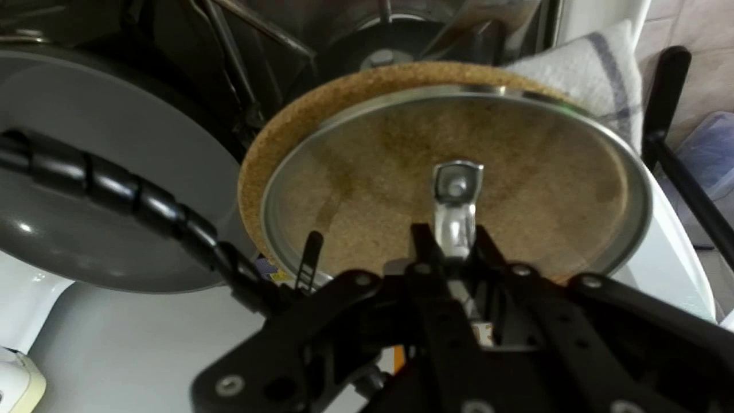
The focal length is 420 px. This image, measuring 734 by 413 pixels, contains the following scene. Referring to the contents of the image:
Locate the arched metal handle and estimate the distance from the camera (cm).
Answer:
(458, 187), 15.1 cm

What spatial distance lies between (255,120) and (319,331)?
23.3 centimetres

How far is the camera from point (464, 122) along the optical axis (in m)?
0.152

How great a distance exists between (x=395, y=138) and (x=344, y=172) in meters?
0.029

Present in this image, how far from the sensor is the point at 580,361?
0.081 m

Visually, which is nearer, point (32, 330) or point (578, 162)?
point (578, 162)

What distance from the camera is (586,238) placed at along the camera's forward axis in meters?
0.199

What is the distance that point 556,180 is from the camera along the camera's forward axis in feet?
0.564

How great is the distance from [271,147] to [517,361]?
0.390ft

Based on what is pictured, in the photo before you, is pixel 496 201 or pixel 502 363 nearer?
pixel 502 363

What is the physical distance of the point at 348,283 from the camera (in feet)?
0.389

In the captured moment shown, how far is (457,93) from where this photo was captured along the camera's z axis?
0.455ft

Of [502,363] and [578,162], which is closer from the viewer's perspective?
[502,363]

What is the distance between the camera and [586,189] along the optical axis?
6.89 inches

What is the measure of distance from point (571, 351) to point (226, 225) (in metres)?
0.271

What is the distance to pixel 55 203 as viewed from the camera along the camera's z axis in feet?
0.983

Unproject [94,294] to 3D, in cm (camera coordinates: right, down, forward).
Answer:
(-31.2, 9.8, 47.6)

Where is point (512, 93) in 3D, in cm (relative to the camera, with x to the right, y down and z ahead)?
(4.8, -3.8, 14.1)
